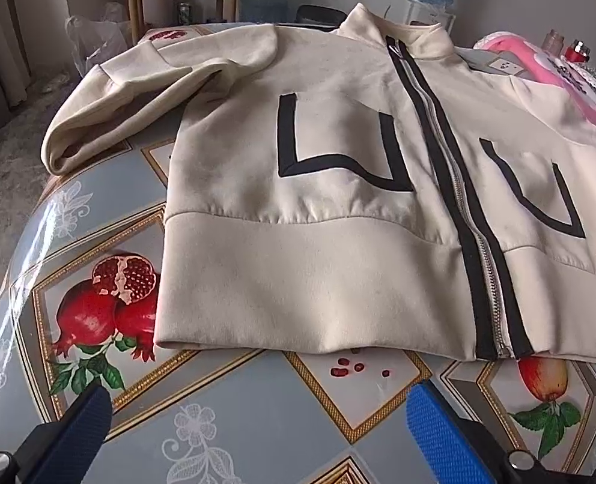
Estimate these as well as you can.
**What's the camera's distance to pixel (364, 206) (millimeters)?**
250 mm

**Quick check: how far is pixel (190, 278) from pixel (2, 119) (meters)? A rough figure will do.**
1.45 m

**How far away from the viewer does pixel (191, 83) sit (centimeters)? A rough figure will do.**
31 cm

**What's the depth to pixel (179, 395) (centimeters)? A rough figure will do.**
18 cm

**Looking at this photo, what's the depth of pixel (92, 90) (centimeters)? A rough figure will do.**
33 cm

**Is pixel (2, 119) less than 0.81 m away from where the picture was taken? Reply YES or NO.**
NO

